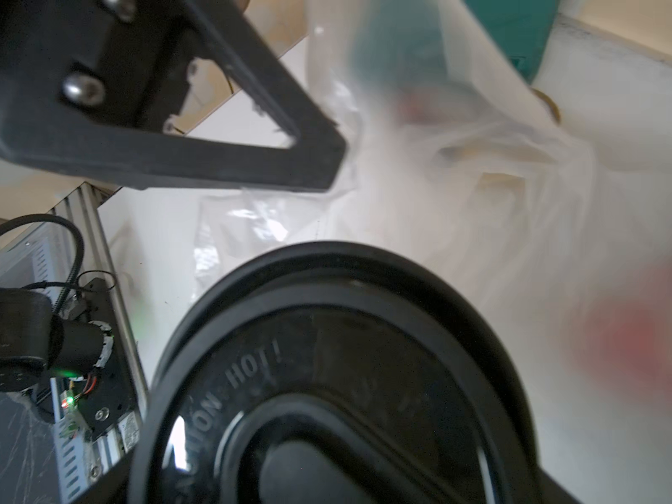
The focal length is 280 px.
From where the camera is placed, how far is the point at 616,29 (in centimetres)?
37.4

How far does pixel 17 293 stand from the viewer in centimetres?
27.0

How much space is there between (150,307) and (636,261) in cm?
55.3

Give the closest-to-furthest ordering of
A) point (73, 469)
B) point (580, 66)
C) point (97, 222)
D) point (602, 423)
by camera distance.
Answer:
point (602, 423), point (73, 469), point (580, 66), point (97, 222)

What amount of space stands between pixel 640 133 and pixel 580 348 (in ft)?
0.772

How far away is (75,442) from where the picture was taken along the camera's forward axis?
12.76 inches

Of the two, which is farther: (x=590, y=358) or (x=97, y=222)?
(x=97, y=222)

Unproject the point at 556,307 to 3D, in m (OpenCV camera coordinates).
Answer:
(0.210, 0.049, 0.281)

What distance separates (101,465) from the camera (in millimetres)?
312

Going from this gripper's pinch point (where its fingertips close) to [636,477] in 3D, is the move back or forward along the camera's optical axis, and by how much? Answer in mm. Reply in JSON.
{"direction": "forward", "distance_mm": 135}

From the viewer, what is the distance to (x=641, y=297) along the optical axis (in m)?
0.270

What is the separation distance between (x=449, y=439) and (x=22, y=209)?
74.0cm

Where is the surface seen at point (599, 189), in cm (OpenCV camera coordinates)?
(27.5, -6.2, 30.8)

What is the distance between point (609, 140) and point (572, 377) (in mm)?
245

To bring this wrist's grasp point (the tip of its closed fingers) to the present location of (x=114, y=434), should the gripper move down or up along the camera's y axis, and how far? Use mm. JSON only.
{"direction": "down", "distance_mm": 151}

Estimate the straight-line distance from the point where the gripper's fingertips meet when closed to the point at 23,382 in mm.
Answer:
378

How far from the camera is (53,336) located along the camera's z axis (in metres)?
0.301

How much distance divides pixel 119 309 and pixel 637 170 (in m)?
0.645

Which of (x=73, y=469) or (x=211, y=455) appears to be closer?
(x=211, y=455)

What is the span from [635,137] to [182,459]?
0.468m

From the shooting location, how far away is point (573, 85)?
35.5 cm

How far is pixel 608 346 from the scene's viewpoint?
26.2cm

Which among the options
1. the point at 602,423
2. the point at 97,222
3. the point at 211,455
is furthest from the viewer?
the point at 97,222

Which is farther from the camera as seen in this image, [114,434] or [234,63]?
[114,434]

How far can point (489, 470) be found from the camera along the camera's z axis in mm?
59

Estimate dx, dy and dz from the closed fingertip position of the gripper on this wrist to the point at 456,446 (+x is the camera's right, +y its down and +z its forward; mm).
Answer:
(29, -12, -36)

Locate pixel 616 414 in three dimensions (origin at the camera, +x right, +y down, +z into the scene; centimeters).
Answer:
(23.0, 12.5, 24.6)
